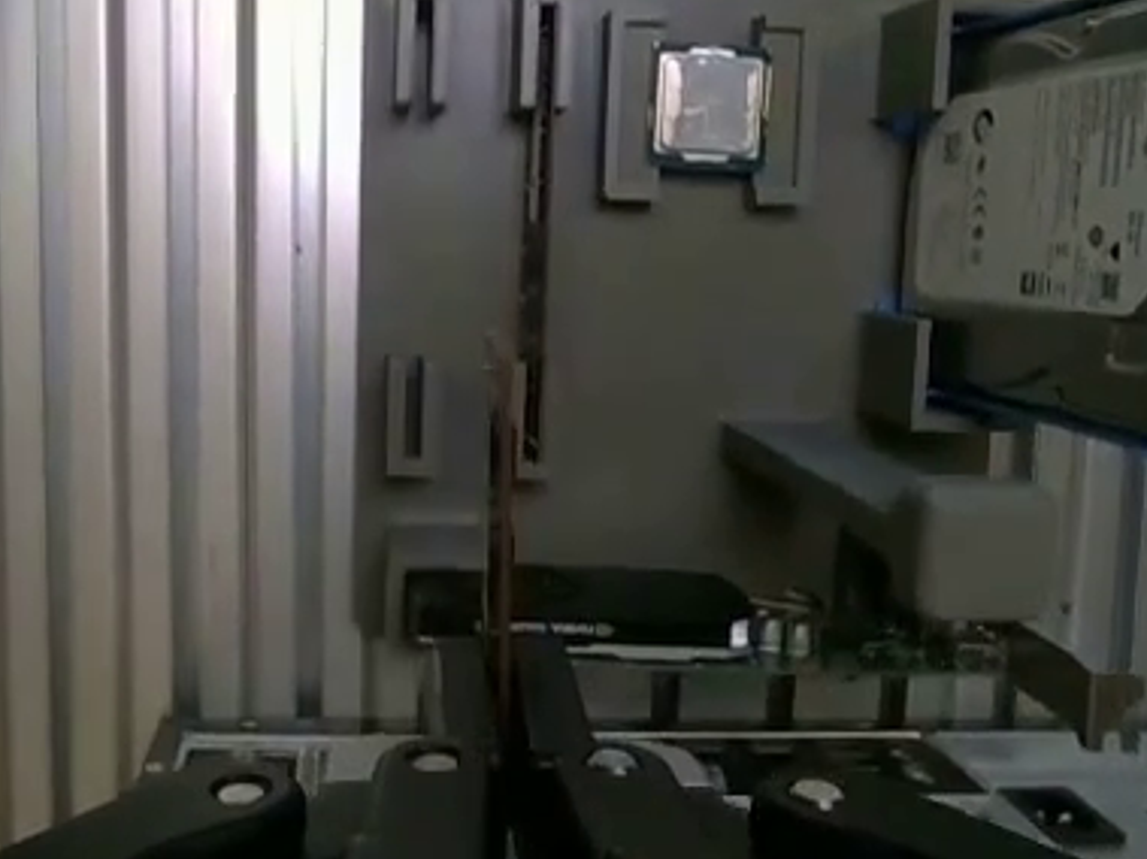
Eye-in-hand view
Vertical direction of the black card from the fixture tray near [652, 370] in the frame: down
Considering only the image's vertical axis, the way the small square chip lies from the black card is up.
